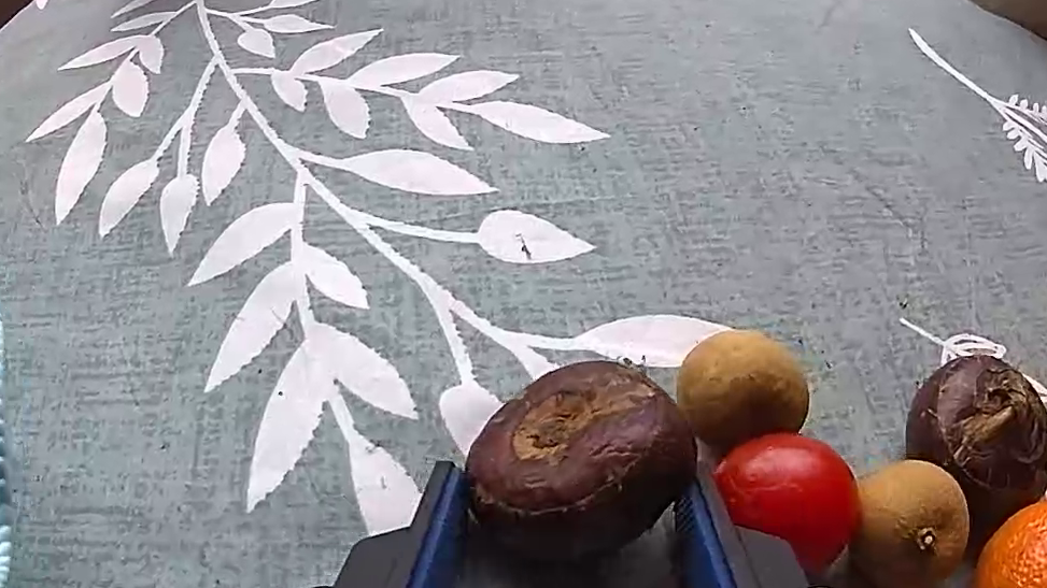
Grasp planning: width of the dark brown fruit seen at (576, 468) in metres?
=> 0.038m, roughly.
Checking: how far is the dark brown fruit seen at (576, 468) from my camera right now in metres?
=> It's 0.103m away.
